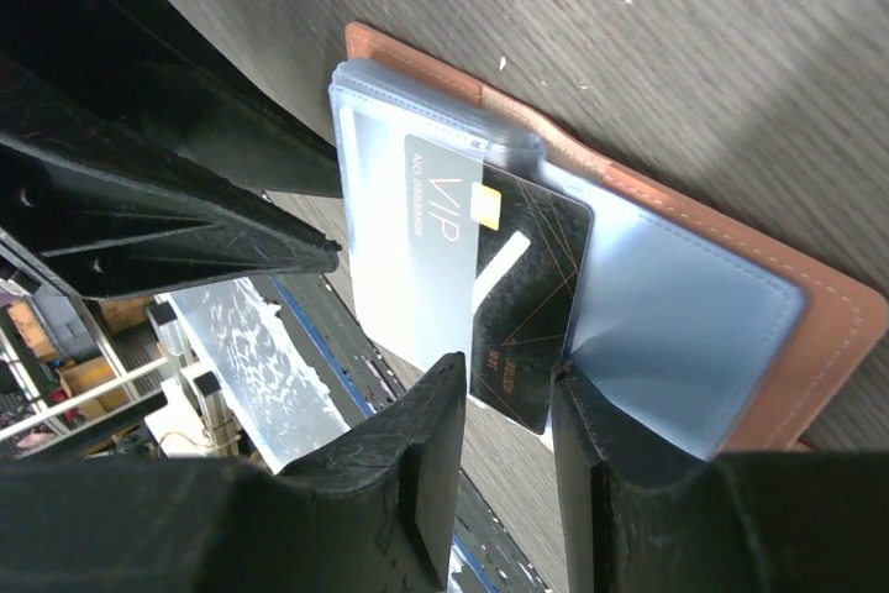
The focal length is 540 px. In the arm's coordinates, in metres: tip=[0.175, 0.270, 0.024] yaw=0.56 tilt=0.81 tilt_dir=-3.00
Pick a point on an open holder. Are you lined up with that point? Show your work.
Open holder: pixel (804, 324)
Spot straight below the gripper: (514, 362)
Error right in the image ~ 0.065 m
Error up in the image ~ 0.040 m
Image right, in the arm's axes = (cos(yaw), sin(yaw)) = (cos(0.56), sin(0.56)) = (0.847, 0.531)
Image up, in the arm's axes = (-sin(yaw), cos(yaw)) = (-0.531, 0.847)
Move = error right * image right + error up * image up = 0.065 * (0.847, 0.531) + 0.040 * (-0.531, 0.847) = (0.034, 0.068) m
New position = tip + move = (0.175, 0.270) + (0.034, 0.068) = (0.209, 0.338) m
Length of the move = sqrt(0.034**2 + 0.068**2) = 0.076 m
Lined up (within 0.02 m)? 0.076 >= 0.02, so no
